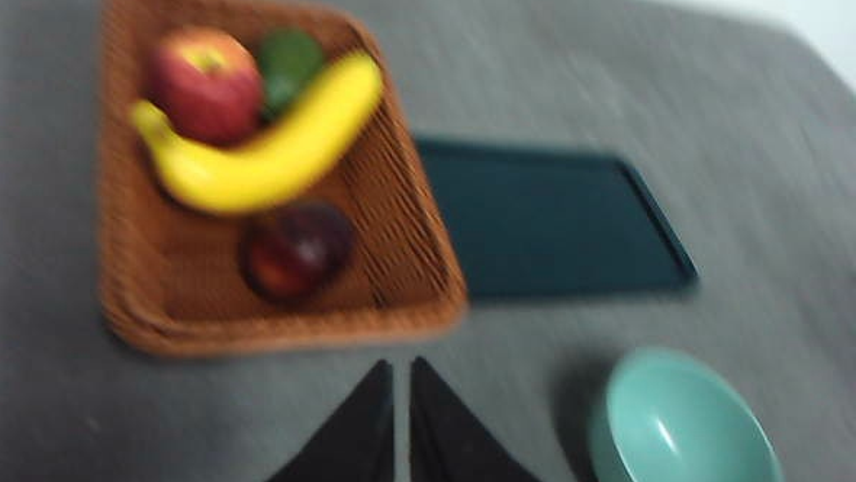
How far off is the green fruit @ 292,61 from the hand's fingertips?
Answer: ~14.6 in
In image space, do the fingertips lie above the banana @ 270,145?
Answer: no
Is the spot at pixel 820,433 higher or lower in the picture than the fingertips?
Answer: lower
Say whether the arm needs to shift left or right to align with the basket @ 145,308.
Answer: left
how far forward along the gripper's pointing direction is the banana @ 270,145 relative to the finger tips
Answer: ~11.9 in
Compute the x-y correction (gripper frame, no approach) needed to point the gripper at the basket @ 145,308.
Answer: left 4.8 in, then down 3.0 in
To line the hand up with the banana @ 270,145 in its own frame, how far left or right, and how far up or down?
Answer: left 3.3 in, then down 1.2 in
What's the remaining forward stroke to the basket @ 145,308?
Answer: ~6.8 in
